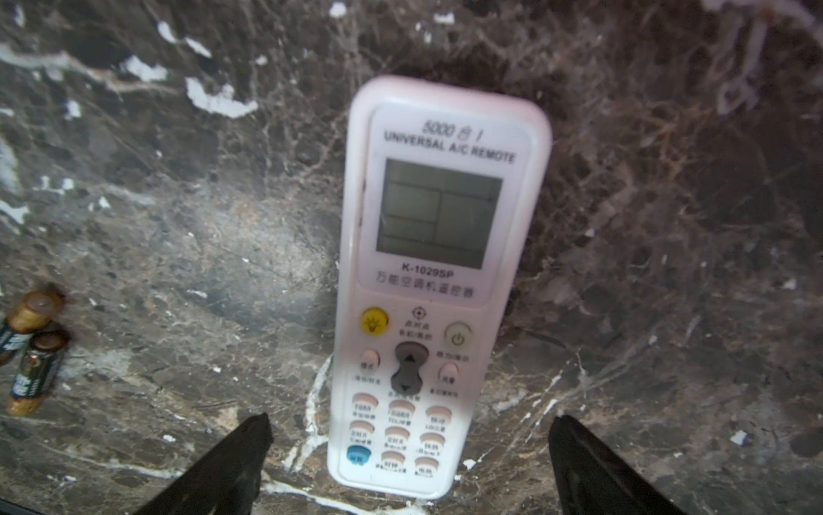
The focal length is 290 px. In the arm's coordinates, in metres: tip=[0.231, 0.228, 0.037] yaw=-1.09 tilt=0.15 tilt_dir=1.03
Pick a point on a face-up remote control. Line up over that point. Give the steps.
Face-up remote control: at (438, 286)
Where the gripper would land: (406, 417)
Offset right in the image ≈ 0.010 m
Offset up in the image ≈ 0.045 m
Image right, in the arm's axes = (cos(yaw), sin(yaw)) = (cos(-1.09), sin(-1.09)) = (0.462, -0.887)
Image up, in the arm's axes = (-sin(yaw), cos(yaw)) = (0.887, 0.462)
Move = offset right * image right + offset up * image up = 0.010 * (0.462, -0.887) + 0.045 * (0.887, 0.462) = (0.045, 0.012) m
Target = tip + move = (0.231, 0.228) + (0.045, 0.012) = (0.276, 0.240) m
Distance to move = sqrt(0.045^2 + 0.012^2) = 0.047 m
Lined up before moving (within 0.02 m)? 0.047 >= 0.02, so no
